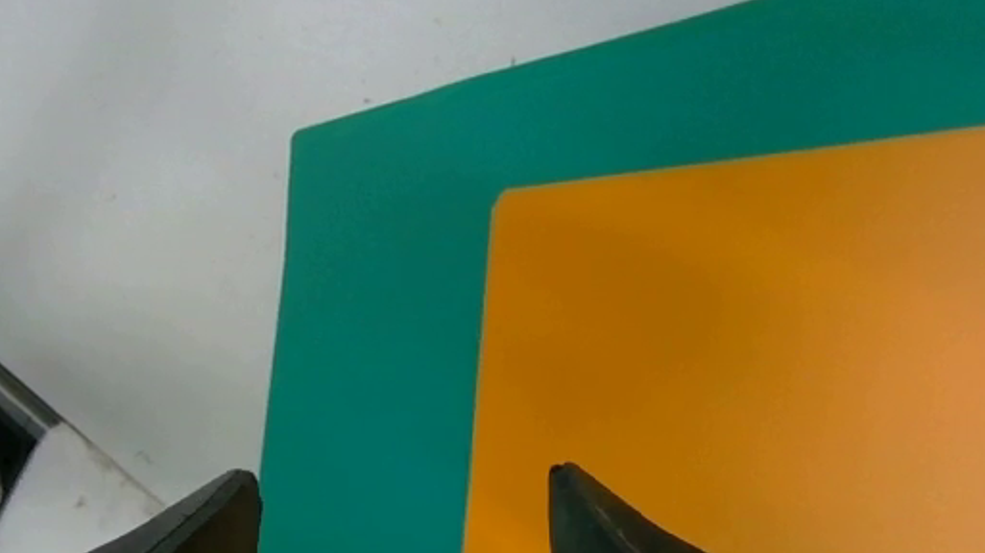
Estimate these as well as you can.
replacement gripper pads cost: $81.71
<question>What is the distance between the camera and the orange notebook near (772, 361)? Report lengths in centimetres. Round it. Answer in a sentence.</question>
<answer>I'd say 25 cm.</answer>
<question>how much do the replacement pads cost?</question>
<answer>$81.71</answer>
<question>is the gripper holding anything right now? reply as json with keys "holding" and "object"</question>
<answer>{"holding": false, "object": null}</answer>
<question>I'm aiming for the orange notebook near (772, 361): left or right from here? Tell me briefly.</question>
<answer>Right, as far as I can tell.</answer>
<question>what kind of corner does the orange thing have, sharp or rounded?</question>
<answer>slightly rounded</answer>
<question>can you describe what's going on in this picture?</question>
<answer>it's a close-up looking down at a pale, slightly marked surface with a flat green sheet-like item on it and a flat orange one overlapping that. two dark gripper fingertips poke in at the bottom edge.</answer>
